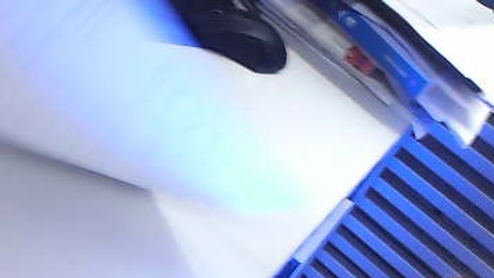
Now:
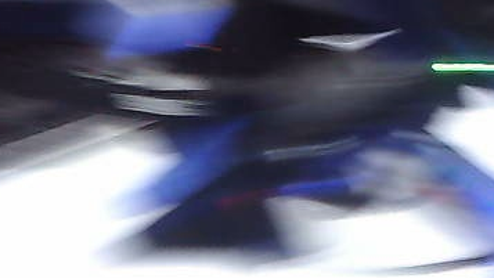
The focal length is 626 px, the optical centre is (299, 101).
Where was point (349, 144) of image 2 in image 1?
moved
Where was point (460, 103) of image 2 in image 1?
moved
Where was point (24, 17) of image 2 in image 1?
out of view
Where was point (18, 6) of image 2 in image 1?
out of view
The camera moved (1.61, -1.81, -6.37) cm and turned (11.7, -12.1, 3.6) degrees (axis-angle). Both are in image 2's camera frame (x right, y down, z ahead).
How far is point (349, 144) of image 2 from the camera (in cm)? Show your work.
Same point in image 1: it moved, so can't triangulate
Estimated depth ≈ 28.7 cm
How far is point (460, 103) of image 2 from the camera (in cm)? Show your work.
Same point in image 1: it moved, so can't triangulate
Estimated depth ≈ 28.5 cm
